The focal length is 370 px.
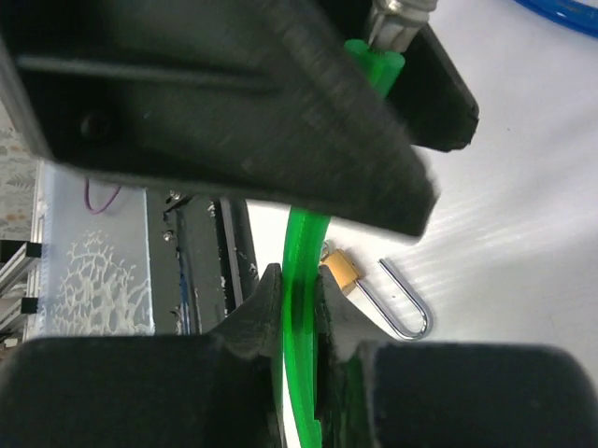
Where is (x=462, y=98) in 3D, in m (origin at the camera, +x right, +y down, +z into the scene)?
(0.039, -0.032, 0.088)

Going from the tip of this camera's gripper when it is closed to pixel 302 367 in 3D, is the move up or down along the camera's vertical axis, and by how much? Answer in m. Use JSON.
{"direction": "down", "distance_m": 0.031}

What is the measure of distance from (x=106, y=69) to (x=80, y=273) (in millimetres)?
575

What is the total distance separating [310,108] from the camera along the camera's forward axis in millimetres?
63

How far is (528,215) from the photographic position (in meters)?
0.193

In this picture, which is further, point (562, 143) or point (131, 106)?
point (562, 143)

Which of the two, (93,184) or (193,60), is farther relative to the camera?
(93,184)

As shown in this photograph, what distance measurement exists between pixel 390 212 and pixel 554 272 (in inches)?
6.31

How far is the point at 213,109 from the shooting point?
7.1cm

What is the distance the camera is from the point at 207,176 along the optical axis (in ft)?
0.259

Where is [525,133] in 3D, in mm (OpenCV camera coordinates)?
(123, -52, 200)

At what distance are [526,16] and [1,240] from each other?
2317 millimetres

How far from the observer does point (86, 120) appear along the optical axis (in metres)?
0.079

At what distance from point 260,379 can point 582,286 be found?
181mm

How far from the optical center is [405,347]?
0.110 feet

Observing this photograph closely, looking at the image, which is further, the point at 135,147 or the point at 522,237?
the point at 522,237

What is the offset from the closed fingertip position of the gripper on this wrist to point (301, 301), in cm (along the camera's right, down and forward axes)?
(0.0, 0.6, -2.4)

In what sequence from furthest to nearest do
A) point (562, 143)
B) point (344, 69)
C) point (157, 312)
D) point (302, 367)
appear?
point (157, 312) → point (562, 143) → point (302, 367) → point (344, 69)

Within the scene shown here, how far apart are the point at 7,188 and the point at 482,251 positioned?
7.465 ft

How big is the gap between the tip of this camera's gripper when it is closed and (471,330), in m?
0.114

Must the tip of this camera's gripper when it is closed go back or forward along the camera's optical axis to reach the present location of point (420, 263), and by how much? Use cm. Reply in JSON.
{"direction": "forward", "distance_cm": 7.6}

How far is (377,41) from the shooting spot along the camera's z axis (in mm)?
86

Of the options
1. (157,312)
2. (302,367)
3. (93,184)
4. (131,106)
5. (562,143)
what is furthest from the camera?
(93,184)

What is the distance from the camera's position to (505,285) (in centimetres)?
19.4

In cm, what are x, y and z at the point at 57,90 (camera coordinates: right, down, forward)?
(-4.9, -2.8, 7.2)

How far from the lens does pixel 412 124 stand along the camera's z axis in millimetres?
97

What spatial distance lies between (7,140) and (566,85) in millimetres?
2444
